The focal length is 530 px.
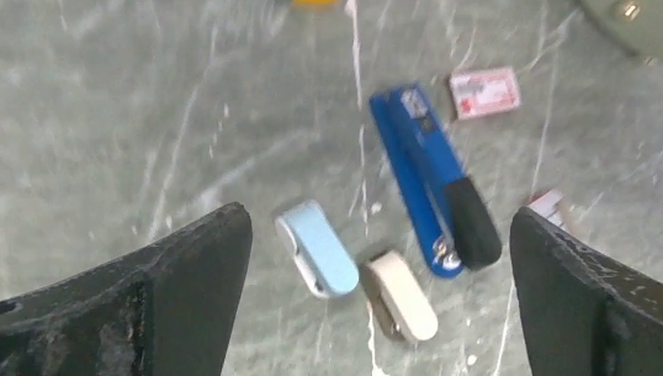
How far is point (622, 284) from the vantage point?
85 mm

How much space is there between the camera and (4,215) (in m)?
0.32

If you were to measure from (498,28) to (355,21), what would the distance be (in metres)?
0.15

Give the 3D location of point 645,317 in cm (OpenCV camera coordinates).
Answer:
(4.3, 1.8, 6.9)

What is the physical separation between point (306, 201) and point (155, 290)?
289 millimetres

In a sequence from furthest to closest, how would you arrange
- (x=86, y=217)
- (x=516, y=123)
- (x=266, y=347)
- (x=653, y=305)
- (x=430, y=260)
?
1. (x=516, y=123)
2. (x=430, y=260)
3. (x=266, y=347)
4. (x=86, y=217)
5. (x=653, y=305)

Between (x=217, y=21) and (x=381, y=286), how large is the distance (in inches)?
8.59

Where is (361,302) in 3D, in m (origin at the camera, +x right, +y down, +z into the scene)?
(0.023, 0.082, 0.391)

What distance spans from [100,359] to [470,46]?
1.429 ft

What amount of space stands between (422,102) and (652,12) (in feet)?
0.86

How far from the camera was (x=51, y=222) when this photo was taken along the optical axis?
13.01 inches

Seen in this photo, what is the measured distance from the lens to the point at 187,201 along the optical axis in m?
0.36

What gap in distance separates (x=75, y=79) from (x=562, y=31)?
432 millimetres

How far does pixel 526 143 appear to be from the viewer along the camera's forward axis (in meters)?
0.47

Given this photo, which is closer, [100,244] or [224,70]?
[100,244]

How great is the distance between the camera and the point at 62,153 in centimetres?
33.7

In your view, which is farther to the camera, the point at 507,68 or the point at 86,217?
the point at 507,68

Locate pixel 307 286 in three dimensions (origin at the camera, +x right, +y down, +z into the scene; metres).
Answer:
(-0.015, 0.067, 0.378)

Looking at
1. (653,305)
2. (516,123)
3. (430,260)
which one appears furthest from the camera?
(516,123)

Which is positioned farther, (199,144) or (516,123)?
(516,123)

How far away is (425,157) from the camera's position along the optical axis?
1.237 feet

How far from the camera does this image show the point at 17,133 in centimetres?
33.0

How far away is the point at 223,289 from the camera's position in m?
0.13
